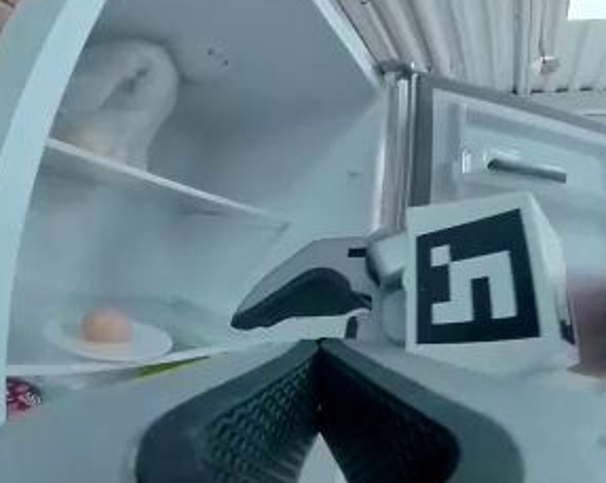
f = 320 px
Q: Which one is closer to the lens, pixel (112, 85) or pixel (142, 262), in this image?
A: Pixel (112, 85).
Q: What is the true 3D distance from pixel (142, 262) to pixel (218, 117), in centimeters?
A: About 33.7 centimeters.
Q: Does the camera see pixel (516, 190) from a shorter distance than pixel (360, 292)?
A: No.
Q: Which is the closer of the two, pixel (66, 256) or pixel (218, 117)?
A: Pixel (66, 256).
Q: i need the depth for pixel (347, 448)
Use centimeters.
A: About 10.1 centimeters.
